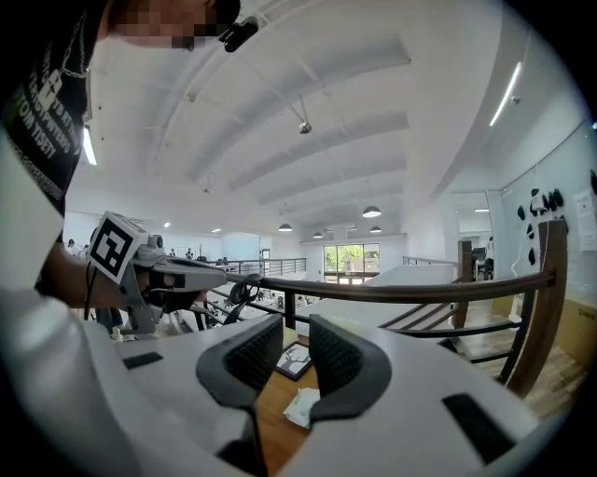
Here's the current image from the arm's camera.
- Which is nearer to us in this shot, the surface at (308, 154) or the surface at (286, 132)? Format: JSON
- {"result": "surface at (286, 132)"}
- Can you estimate how far the surface at (301, 153) is from the surface at (393, 130) (meters)? Format: JSON
- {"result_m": 2.12}
- What distance separates the surface at (348, 196) from the surface at (308, 154) (meters)? Format: JSON
- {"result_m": 2.46}
- nearer the camera? the surface at (221, 192) or the surface at (393, 130)
Format: JSON
- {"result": "surface at (393, 130)"}
- depth of the surface at (348, 196)
I need it in meters. Format: JSON
- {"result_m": 4.92}
- At what distance from the camera does the surface at (205, 151) appear (meters)? Format: JSON
- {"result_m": 2.60}
- How far are the surface at (205, 151) and the surface at (221, 192) from each other (meters)? Format: JSON
- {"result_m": 2.00}
